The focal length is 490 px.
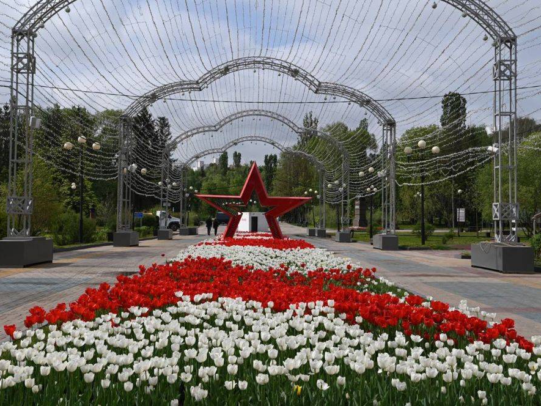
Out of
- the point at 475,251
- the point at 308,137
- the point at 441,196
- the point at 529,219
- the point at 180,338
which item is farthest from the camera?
the point at 308,137

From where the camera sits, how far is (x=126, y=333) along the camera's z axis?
187 inches

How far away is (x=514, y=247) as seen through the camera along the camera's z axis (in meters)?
16.4

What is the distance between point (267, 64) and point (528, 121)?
59308 mm

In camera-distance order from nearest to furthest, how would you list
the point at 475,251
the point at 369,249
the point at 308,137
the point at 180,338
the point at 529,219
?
the point at 180,338 → the point at 475,251 → the point at 369,249 → the point at 529,219 → the point at 308,137

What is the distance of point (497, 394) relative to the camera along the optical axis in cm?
317

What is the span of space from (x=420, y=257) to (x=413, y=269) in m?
6.36

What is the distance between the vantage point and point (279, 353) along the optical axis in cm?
404

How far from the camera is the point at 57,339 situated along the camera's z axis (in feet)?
12.5

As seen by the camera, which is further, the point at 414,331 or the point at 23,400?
the point at 414,331

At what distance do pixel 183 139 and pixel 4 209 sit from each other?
1664 cm

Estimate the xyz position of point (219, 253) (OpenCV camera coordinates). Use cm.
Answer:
(-158, 155, 1505)

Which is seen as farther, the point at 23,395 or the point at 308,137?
the point at 308,137

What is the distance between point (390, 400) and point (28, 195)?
749 inches

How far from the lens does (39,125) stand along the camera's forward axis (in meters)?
17.0

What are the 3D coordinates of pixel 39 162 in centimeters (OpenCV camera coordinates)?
(-1780, -308, 3763)

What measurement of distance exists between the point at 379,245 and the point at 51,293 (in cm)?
2071

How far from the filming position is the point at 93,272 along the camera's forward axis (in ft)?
47.9

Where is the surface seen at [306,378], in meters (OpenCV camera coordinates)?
(0.22, 1.06, 2.97)

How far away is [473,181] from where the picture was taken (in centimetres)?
6498

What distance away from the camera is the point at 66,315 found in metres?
4.66

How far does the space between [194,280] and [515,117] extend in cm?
1416

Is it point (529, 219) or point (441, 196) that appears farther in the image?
point (441, 196)
